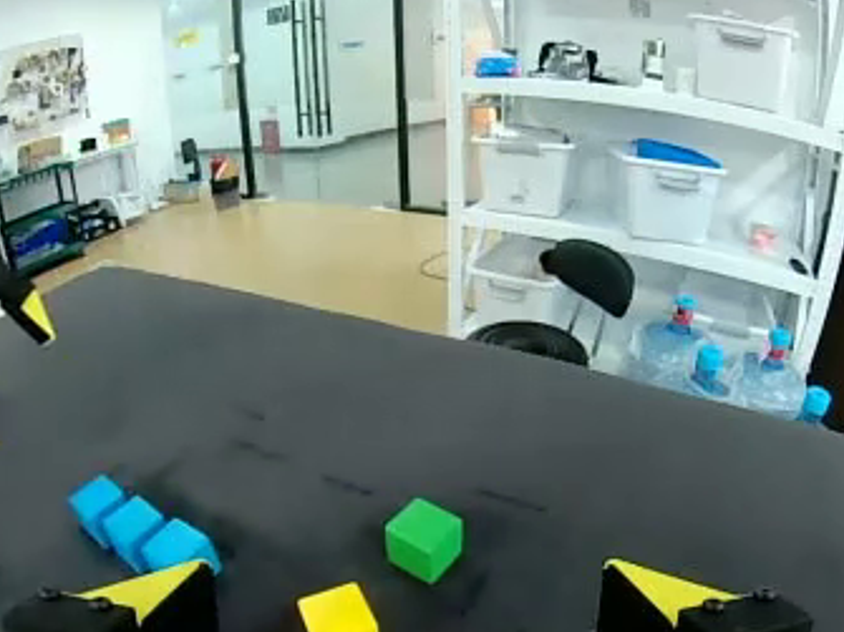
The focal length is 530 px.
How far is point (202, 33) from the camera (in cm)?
339.0
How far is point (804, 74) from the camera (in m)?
1.157
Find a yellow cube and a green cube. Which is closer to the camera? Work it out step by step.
Yellow cube: pixel (341, 625), depth ≈ 22.0 cm
Green cube: pixel (424, 532), depth ≈ 26.9 cm
Comparison: 22.0 < 26.9
Closer to the camera: yellow cube
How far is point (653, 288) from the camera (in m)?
1.603
